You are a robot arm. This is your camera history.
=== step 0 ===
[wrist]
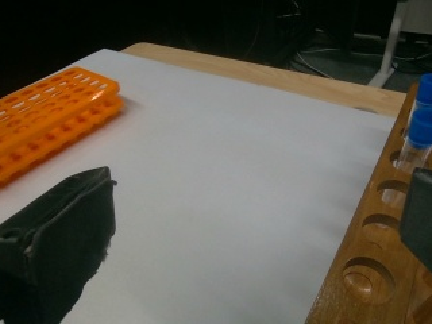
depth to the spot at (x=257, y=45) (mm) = 1584
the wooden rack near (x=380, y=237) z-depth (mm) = 150
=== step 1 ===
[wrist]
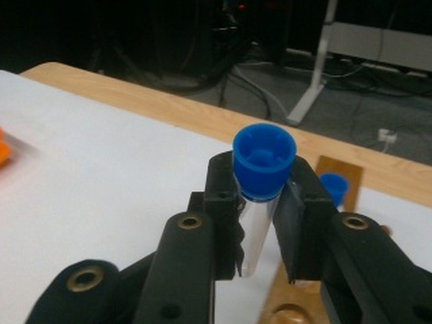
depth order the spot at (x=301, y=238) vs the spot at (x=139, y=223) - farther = spot at (x=139, y=223)
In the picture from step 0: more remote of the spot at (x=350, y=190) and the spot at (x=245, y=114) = spot at (x=245, y=114)
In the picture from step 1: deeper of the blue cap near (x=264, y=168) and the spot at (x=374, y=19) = spot at (x=374, y=19)
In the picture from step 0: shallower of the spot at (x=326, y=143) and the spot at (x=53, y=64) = spot at (x=326, y=143)
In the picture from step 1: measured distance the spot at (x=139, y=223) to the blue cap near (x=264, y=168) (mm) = 243
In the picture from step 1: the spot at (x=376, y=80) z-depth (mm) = 1781
